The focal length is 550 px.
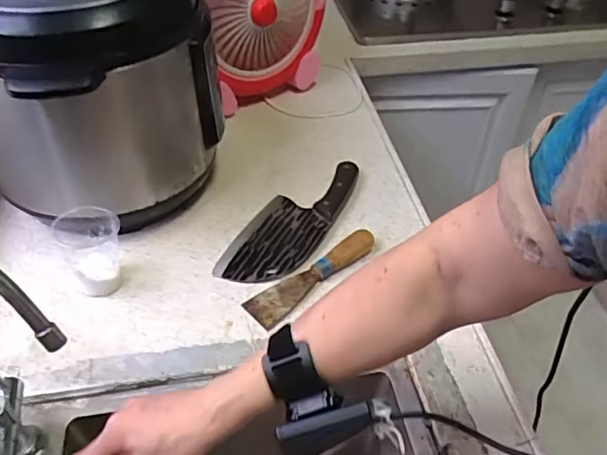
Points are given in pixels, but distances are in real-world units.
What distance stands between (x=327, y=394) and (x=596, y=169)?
23.1 cm

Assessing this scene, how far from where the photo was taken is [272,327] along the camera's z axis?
1.860ft

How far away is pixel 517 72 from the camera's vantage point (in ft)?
3.852

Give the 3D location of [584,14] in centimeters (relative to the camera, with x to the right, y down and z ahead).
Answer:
(62.2, -46.4, 125.6)

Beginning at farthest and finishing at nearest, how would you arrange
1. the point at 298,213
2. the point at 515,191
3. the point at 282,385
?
the point at 298,213
the point at 282,385
the point at 515,191

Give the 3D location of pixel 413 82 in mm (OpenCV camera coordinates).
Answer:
(226, -291, 1153)

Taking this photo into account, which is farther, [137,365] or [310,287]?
[310,287]

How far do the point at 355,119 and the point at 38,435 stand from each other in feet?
2.147

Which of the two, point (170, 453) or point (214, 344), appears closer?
point (170, 453)

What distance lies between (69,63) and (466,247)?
1.268ft

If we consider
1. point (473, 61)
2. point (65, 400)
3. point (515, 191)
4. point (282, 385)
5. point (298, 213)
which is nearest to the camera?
point (515, 191)

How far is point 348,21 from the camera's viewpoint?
4.240 ft

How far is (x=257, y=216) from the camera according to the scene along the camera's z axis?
71.0cm

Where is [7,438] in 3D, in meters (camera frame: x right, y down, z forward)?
(-0.237, 0.170, 0.430)

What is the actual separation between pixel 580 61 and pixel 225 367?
1.054m

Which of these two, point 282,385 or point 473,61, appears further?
point 473,61

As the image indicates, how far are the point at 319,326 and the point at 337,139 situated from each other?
1.750 ft

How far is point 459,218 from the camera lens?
1.138 feet

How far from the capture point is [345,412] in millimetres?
381

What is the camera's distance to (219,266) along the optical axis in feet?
2.097

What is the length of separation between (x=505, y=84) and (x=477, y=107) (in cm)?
7.0

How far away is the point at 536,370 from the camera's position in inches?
42.25

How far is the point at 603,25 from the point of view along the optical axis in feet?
3.968
